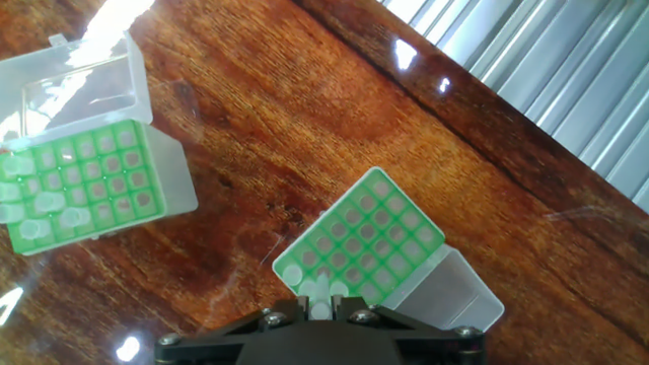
Question: Give me the depth of point [416, 56]. (Unit: centimeters) A rough figure will do. Tell me briefly.
Answer: Roughly 52 centimeters.

Question: For point [394, 72] and point [166, 202], how much farther from the camera is the first (centimeters)? A rough figure will do. Tell me briefly.
Answer: It's 13 centimeters farther away.

Question: Need depth of point [176, 170] from the camera. (Unit: centimeters) A rough figure will do. Tell me briefly.
Answer: Approximately 46 centimeters.

Question: So how far away from us is point [57, 309] in this picture (centimeters)? A rough figure will do. Tell me briefly.
Answer: 50 centimeters from the camera.

Question: Quick one: point [111, 42] nearer the lens than point [495, 247]?
Answer: yes

Question: Could you tell me how far apart point [57, 309] and point [394, 72] really are (centimeters)? A rough figure will do. Tell me briefly.
Answer: The distance is about 46 centimeters.

Question: Estimate how far point [111, 42] lies from point [166, 202] in the physical scene. (Unit: centimeters) A rough figure will do. Tell me briefly.
Answer: It comes to 17 centimeters.

